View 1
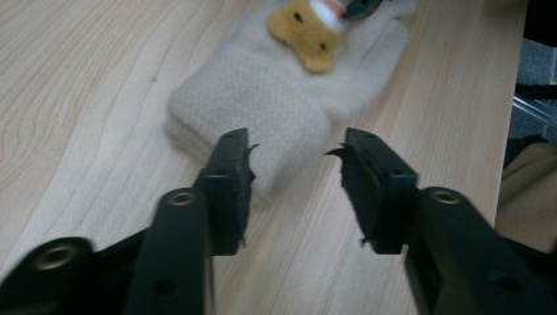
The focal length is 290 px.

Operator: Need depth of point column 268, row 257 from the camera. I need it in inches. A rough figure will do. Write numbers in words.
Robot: Six inches.
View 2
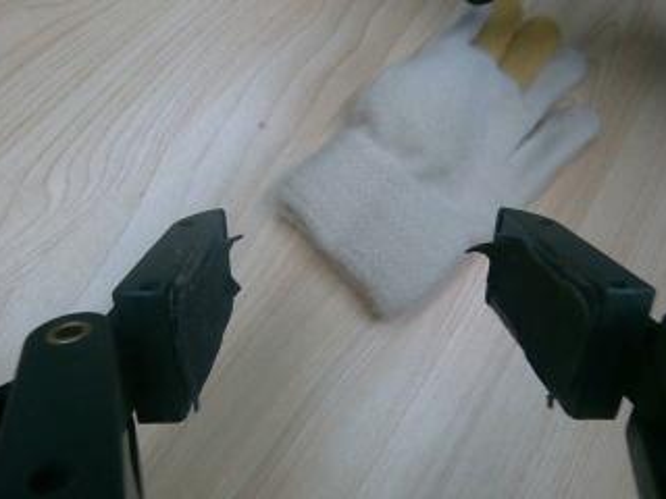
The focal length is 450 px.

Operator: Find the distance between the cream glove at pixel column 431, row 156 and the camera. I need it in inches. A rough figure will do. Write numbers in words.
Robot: Eight inches.
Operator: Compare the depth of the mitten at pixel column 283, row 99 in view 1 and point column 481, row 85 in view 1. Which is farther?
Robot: Point column 481, row 85 in view 1.
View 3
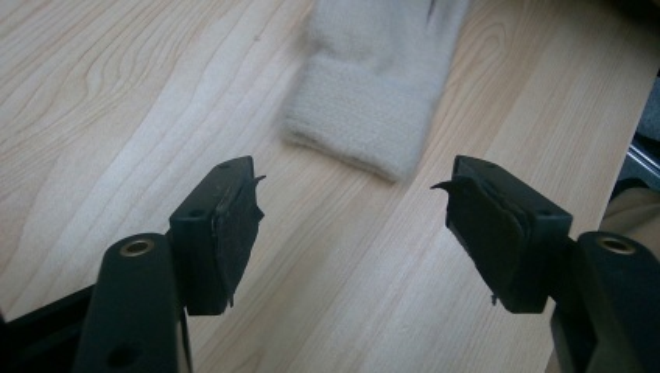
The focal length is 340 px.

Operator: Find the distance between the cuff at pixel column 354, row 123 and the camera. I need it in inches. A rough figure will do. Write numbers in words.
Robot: Eight inches.
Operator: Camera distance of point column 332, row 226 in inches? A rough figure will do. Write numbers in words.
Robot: Seven inches.
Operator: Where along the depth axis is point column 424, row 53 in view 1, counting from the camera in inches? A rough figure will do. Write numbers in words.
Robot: Nine inches.
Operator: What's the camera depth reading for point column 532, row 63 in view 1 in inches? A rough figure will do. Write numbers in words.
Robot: Forty-three inches.
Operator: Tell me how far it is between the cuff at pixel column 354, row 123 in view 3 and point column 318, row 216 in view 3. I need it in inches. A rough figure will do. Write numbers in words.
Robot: Two inches.
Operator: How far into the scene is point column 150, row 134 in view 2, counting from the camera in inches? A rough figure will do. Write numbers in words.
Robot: Eight inches.
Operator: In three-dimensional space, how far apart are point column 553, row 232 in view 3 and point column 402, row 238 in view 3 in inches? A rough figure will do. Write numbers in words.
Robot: Four inches.
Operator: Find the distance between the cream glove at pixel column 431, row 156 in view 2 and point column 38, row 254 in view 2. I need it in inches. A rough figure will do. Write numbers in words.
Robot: Seven inches.
